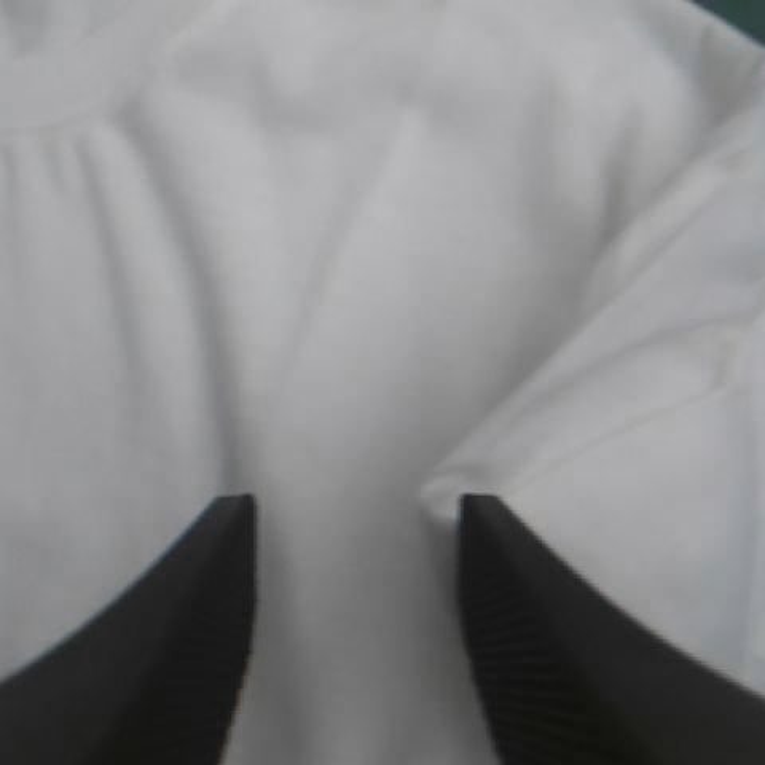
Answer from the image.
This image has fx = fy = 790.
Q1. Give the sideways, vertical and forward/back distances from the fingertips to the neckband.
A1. To get to the neckband: 86 mm left, 62 mm up and 126 mm forward.

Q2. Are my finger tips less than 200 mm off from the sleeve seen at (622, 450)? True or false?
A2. true

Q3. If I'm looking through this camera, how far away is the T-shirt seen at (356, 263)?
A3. The depth is 194 mm.

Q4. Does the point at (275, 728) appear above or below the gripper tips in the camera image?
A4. In the camera image, the point at (275, 728) is below the gripper tips.

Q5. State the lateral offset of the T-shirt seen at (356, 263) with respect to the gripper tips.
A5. About 2 mm right, I think.

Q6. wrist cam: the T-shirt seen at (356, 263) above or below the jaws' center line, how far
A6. Estimate: 23 mm up.

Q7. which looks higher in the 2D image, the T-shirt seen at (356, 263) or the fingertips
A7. The T-shirt seen at (356, 263) is higher in the 2D image.

